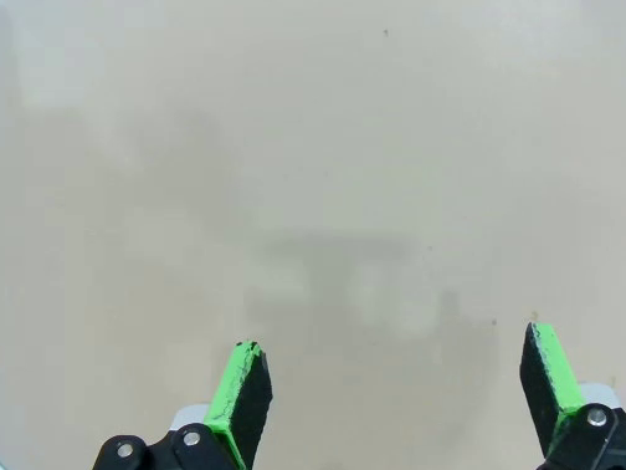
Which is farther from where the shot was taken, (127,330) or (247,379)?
(127,330)

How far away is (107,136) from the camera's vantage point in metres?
0.285

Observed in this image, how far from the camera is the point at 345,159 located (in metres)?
0.269

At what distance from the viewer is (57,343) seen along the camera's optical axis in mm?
262

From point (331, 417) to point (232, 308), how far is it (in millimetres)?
84

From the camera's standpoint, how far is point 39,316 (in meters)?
0.266

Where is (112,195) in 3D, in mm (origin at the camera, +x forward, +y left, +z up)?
(277, 131, 26)

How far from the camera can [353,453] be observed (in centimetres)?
23.9

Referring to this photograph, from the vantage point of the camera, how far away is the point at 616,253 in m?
0.248

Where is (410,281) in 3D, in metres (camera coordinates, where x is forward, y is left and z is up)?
(0.254, -0.056, -0.027)

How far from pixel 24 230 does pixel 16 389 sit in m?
0.113

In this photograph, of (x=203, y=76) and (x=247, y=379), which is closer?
(x=247, y=379)

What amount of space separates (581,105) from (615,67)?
0.054 metres

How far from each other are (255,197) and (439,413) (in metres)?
0.167

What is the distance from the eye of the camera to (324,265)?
259mm

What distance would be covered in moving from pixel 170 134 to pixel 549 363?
254 mm

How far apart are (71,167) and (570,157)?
1.106 ft

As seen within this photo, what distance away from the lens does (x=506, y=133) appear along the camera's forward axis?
266 mm

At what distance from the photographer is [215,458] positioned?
0.290ft

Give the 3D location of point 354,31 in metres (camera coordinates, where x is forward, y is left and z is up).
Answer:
(0.285, -0.027, 0.138)

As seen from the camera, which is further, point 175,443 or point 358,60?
point 358,60
